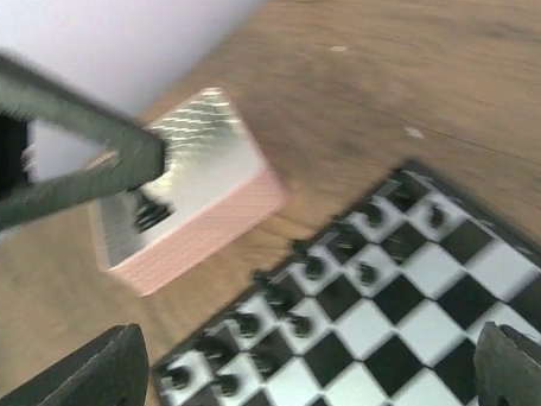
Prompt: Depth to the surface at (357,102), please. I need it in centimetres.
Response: 47.9 centimetres.

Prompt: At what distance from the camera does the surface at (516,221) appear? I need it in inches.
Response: 12.9 inches.

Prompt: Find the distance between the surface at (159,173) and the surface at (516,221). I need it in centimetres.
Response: 27.2 centimetres.

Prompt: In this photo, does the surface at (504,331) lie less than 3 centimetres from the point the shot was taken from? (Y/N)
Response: N.

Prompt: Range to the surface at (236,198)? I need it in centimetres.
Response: 41.4 centimetres.

